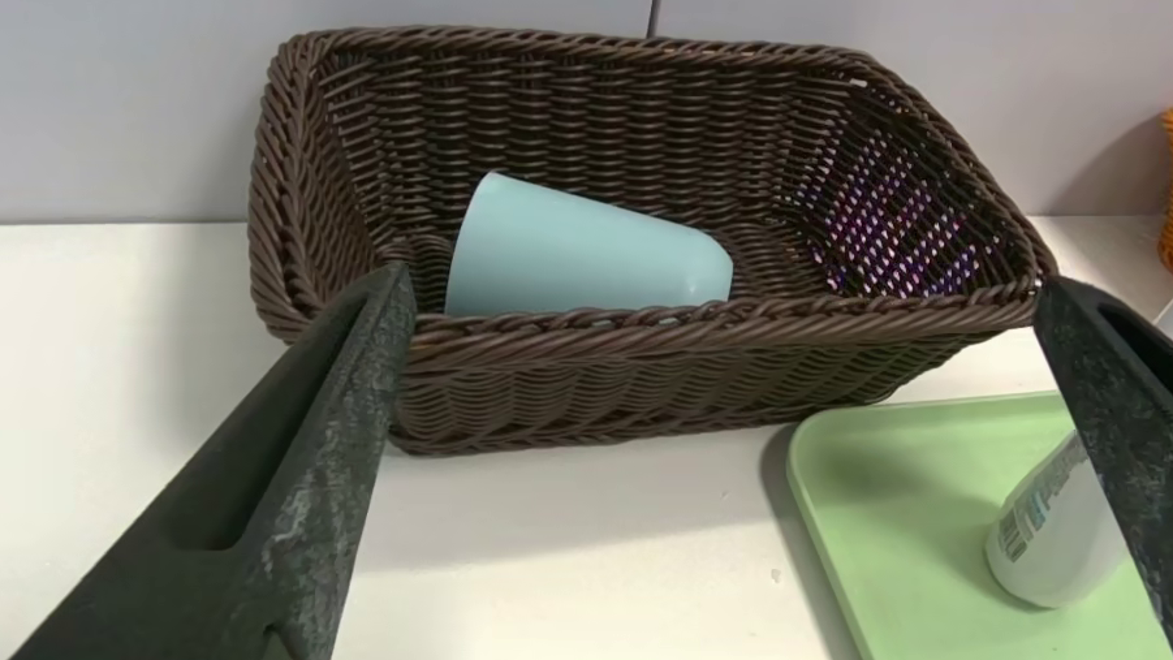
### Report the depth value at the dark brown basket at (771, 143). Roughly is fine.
45 cm.

